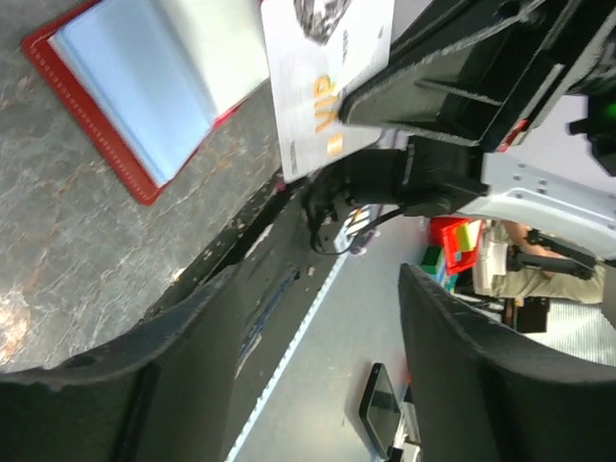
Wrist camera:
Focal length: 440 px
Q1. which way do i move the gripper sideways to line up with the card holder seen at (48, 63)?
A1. left

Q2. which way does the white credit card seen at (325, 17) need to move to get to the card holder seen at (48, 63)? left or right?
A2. left

